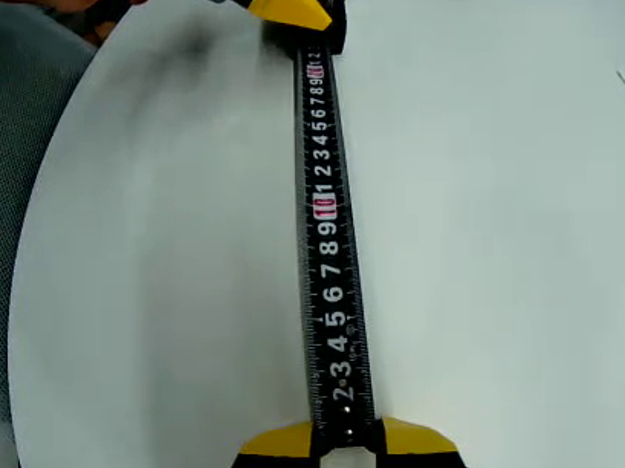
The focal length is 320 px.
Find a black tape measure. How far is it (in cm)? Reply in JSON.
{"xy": [338, 364], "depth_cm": 11.3}
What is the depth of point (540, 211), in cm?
15.4
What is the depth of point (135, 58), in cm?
21.6
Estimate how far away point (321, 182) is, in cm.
13.6
